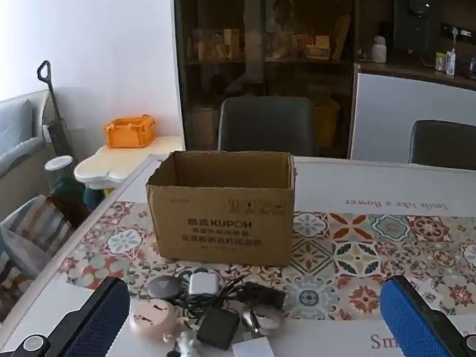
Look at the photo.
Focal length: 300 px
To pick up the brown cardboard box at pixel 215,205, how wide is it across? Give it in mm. Something like 227 mm.
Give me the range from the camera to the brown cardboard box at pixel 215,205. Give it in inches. Around 17.9 in.
